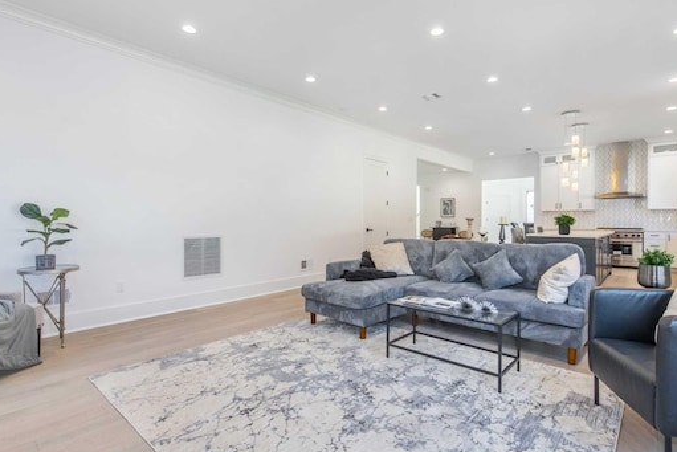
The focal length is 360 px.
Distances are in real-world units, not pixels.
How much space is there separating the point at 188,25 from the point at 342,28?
1.50m

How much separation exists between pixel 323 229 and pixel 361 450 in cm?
465

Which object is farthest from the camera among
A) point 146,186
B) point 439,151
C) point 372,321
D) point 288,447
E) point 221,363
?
point 439,151

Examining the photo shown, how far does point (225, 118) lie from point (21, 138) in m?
2.16

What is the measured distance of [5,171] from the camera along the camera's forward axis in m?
3.44

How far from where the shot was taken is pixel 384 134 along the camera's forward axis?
7.66 meters

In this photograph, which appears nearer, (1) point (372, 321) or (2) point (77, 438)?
(2) point (77, 438)

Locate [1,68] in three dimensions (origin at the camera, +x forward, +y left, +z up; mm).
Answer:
(3397, 3037, 1432)

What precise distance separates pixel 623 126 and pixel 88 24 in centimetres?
878

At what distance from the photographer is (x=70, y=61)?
3.74 metres

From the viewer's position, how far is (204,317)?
4332mm

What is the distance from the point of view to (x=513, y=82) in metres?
4.77

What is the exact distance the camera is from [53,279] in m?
3.69

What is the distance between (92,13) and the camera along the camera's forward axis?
3411 mm

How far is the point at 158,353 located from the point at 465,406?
2.55 metres

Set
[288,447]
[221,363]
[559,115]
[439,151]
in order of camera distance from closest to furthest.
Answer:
[288,447], [221,363], [559,115], [439,151]

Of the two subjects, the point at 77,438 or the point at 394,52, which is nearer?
the point at 77,438

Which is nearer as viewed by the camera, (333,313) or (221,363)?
(221,363)

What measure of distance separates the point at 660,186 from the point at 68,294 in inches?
427

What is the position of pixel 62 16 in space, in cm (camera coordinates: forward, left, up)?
(348, 258, 197)

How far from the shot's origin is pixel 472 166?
11070mm

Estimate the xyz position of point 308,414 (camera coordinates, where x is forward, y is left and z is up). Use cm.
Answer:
(222, 18, -113)

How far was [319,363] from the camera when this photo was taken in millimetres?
2963
